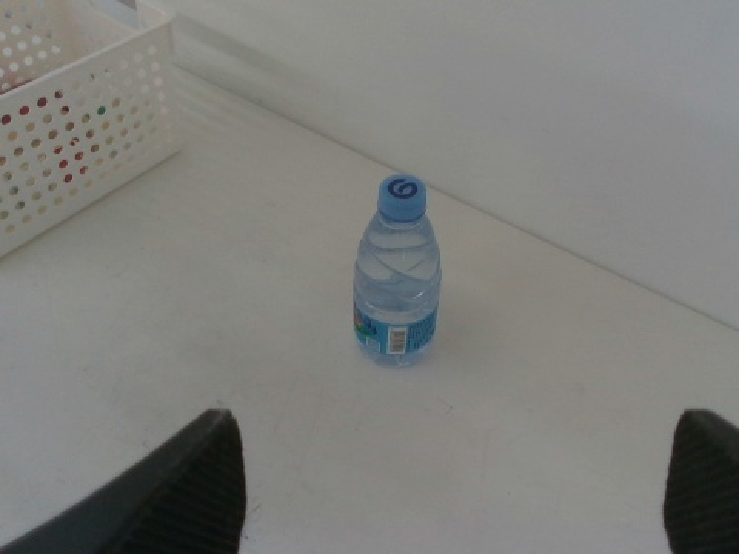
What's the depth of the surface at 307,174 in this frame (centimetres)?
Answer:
70.8 cm.
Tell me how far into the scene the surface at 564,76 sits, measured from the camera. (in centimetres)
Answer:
53.9 cm.
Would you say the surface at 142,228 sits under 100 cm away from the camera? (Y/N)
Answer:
Y.
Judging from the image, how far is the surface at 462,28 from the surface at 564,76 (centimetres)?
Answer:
9.3 cm.
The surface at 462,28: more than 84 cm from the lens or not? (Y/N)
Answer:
N.
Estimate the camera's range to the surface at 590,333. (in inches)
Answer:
23.0 in.
